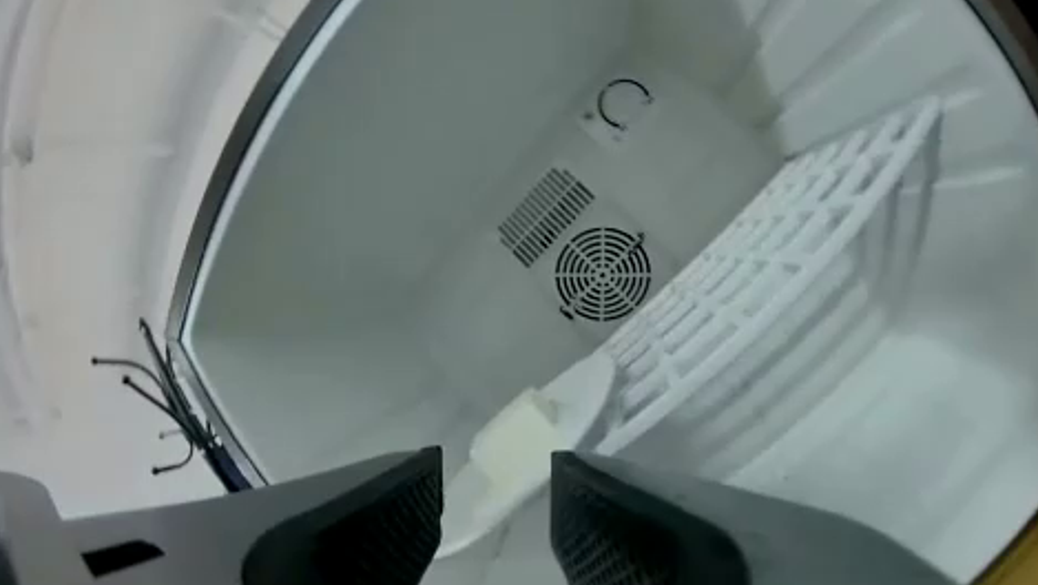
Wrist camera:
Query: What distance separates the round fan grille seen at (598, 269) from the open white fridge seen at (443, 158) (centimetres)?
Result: 16.4cm
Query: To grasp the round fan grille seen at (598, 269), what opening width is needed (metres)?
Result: 0.088m
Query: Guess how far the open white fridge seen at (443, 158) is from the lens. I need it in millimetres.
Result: 239mm
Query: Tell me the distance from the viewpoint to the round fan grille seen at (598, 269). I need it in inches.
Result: 11.6in
